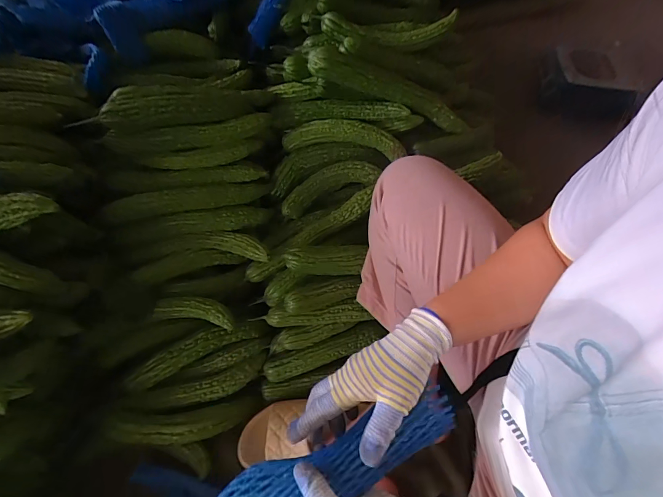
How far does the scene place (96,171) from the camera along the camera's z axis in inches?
24.08

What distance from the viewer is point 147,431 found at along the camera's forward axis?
56.5 centimetres

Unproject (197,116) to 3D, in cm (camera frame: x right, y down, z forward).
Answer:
(-21.3, -21.0, 56.8)

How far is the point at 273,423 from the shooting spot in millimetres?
593

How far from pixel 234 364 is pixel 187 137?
39.8cm

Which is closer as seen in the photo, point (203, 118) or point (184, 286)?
point (203, 118)

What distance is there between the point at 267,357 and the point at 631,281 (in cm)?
56.6

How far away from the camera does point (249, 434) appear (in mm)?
606

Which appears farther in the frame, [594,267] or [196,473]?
[196,473]

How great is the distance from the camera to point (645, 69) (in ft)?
3.536

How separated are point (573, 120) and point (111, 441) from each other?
132.7cm

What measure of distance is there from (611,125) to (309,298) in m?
1.060

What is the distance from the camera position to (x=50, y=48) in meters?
0.666

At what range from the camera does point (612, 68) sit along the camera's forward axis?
1.099 meters

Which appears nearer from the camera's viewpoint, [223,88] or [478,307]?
[478,307]

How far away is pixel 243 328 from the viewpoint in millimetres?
640

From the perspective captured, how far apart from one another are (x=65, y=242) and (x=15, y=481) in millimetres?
341

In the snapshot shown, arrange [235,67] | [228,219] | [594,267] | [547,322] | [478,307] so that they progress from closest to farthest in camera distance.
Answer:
[594,267], [547,322], [478,307], [228,219], [235,67]

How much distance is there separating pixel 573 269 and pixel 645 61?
1.285 metres

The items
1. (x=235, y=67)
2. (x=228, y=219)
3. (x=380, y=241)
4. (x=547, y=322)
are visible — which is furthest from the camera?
(x=235, y=67)

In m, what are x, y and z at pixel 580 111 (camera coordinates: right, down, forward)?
(0.720, -0.397, 1.028)

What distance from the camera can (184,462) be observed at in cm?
57.6

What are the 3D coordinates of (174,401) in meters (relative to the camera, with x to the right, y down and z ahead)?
(-0.263, 0.258, 0.598)
